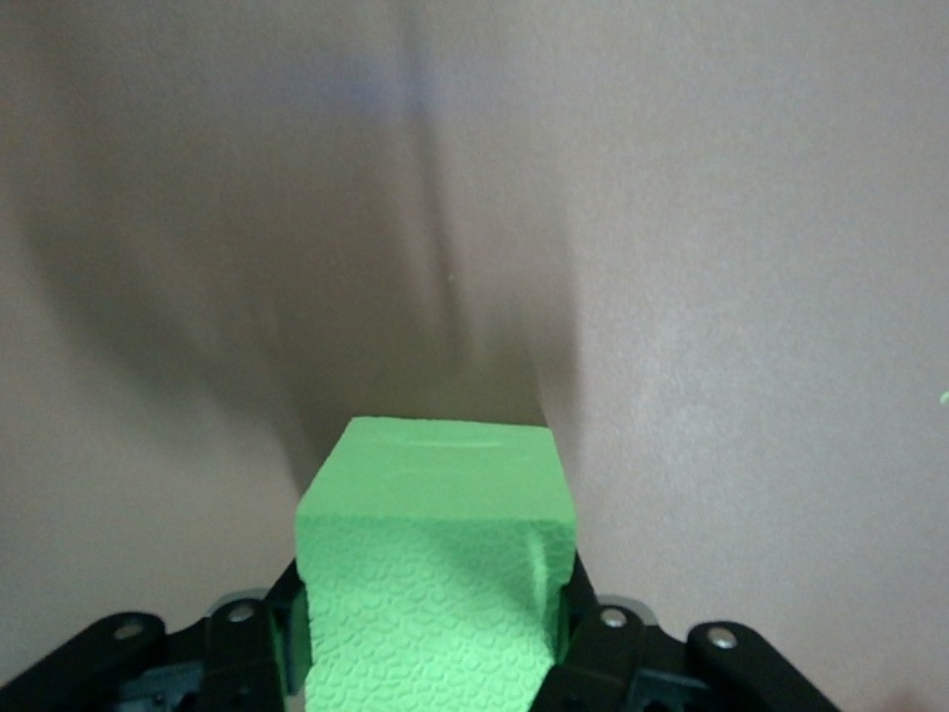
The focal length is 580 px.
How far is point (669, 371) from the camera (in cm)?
16.6
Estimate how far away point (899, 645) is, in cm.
19.1
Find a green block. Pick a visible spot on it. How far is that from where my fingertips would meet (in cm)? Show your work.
Where the fingertips would meet: at (442, 579), depth ≈ 16.4 cm
Green block: at (436, 525), depth ≈ 11.8 cm
Ahead = object depth - fingertip depth = 11.8 - 16.4 = -4.6 cm
Right of the fingertips ≈ 0.2 cm
Down from the fingertips ≈ -2.9 cm
Total distance = √(ahead² + right² + down²) = √((-4.6)² + 0.2² + (-2.9)²) = 5.4 cm
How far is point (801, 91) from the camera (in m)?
0.143
